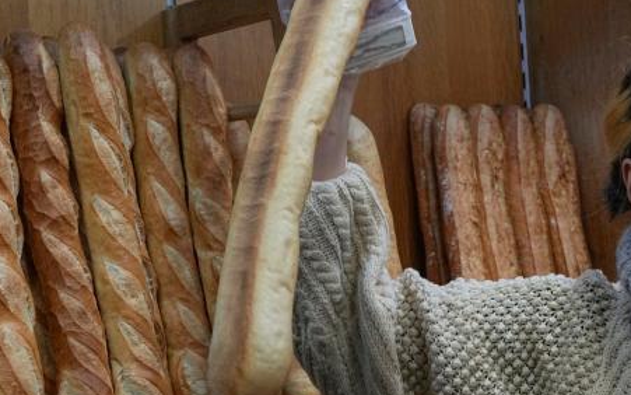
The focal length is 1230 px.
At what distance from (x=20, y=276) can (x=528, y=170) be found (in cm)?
122

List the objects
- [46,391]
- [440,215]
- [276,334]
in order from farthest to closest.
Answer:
[440,215] > [46,391] > [276,334]

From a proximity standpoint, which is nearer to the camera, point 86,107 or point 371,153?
point 86,107

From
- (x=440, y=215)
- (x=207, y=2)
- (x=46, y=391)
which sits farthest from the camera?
(x=440, y=215)

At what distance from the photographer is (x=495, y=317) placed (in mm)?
1504

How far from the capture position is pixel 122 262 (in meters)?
1.85

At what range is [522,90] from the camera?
2.82 metres

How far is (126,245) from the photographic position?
186cm

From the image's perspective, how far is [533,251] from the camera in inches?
100.0

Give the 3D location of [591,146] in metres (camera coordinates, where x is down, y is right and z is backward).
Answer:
(-0.11, 0.59, -2.67)

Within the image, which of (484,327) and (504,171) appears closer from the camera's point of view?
(484,327)

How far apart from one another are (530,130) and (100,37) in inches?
37.9

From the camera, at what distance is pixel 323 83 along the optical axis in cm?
138

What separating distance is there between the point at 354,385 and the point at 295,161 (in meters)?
0.34

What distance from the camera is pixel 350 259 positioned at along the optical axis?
1.49 metres

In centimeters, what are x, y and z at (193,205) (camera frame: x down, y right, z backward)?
(1, -20, -198)

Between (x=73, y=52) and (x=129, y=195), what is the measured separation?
245 mm

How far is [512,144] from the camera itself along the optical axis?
2.61m

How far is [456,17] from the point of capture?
2719 millimetres

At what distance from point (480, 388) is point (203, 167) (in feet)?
2.29

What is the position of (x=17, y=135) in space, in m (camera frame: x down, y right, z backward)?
(-0.10, -0.46, -1.87)

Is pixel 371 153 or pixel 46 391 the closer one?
pixel 46 391

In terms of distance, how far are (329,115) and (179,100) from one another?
667 mm
